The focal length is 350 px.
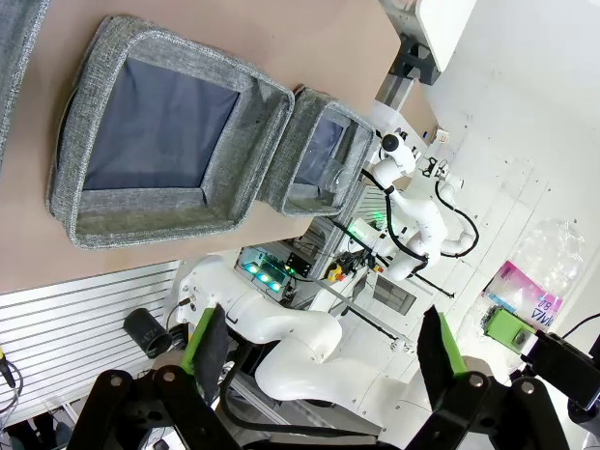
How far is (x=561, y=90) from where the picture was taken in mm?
2490

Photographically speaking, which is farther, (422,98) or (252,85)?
(422,98)

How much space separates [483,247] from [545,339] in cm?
329.8

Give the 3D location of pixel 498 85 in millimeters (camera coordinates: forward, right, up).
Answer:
(2910, 1950, 1391)

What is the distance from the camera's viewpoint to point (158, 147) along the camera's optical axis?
0.412m

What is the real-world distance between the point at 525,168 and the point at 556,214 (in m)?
0.549

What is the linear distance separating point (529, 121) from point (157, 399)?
3.704m

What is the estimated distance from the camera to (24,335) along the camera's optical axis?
0.498 meters

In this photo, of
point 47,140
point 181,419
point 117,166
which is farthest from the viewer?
point 117,166

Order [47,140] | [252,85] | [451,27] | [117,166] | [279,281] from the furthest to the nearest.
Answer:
[279,281] > [451,27] > [252,85] > [117,166] > [47,140]

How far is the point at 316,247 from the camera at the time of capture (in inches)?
78.08

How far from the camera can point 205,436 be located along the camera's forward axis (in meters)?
0.074

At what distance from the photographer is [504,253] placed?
9.812 feet

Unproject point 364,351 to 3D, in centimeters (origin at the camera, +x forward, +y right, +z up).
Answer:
(347.7, 67.3, -131.6)

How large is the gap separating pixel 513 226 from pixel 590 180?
97.1cm

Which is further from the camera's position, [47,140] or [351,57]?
[351,57]

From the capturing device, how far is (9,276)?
30.4 centimetres

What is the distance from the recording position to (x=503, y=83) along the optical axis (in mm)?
2875

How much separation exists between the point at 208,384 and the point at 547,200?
3.618 meters

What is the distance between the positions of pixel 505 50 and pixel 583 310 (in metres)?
2.525

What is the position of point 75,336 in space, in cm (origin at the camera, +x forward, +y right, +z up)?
(62.3, -48.3, -23.7)

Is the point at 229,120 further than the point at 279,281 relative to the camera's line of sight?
No

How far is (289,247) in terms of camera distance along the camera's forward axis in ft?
6.563
